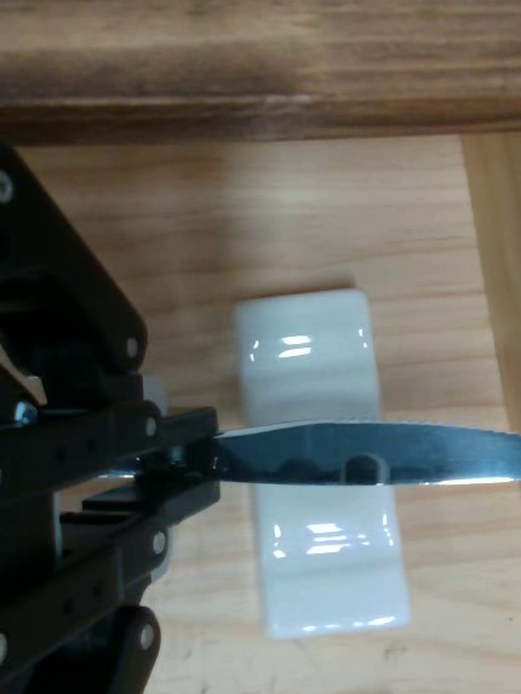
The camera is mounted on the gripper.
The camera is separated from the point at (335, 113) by 6 inches.
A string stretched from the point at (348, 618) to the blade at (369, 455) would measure 3 inches.
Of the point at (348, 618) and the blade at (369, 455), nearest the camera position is the blade at (369, 455).
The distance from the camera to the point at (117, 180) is 10 inches.
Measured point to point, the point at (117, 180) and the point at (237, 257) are 2 inches apart.
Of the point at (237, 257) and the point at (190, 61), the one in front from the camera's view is the point at (190, 61).
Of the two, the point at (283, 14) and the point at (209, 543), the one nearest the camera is the point at (283, 14).
